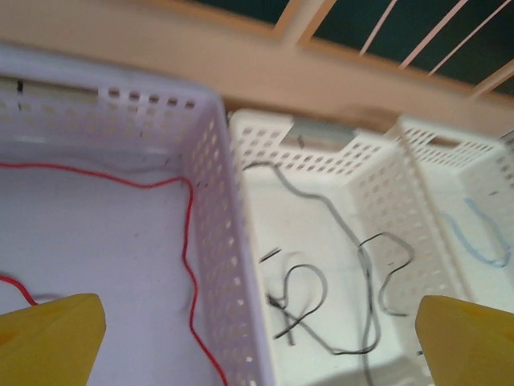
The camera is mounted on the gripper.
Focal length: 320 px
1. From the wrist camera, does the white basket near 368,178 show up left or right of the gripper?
right
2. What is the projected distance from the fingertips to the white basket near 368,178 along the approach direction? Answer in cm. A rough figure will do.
28 centimetres
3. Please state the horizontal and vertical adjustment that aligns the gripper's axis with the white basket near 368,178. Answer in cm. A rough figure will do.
right 13 centimetres; down 8 centimetres
